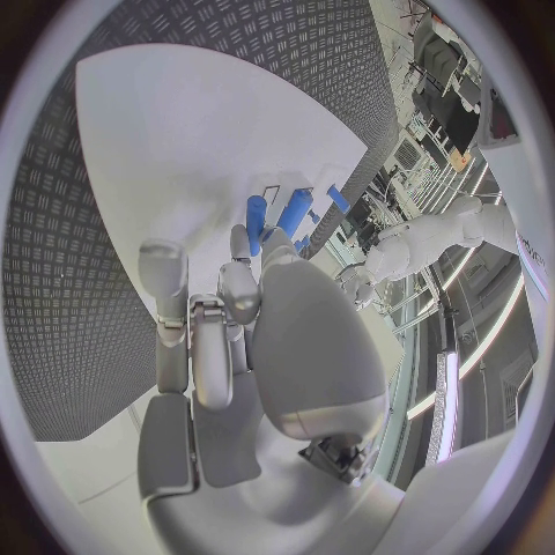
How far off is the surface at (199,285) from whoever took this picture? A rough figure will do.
0.17 m

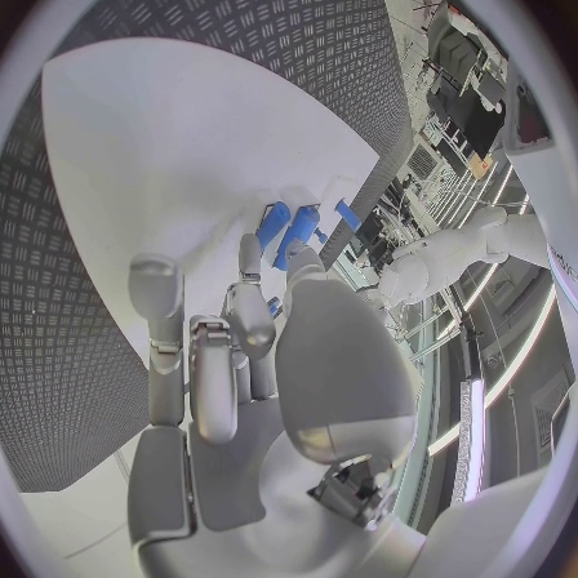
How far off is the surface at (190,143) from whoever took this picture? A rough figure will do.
0.06 m

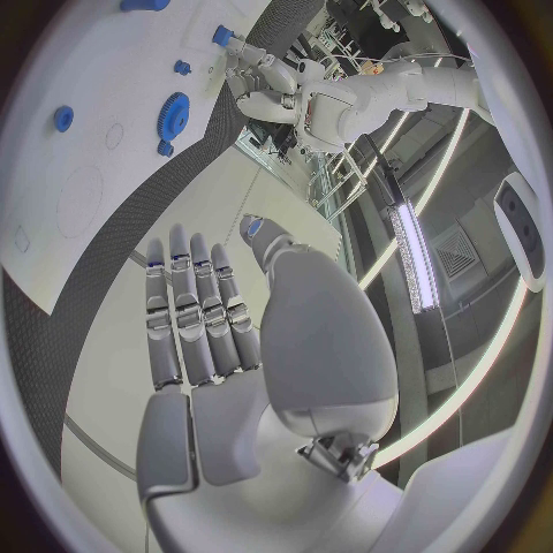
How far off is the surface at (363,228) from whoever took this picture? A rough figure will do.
2.16 m

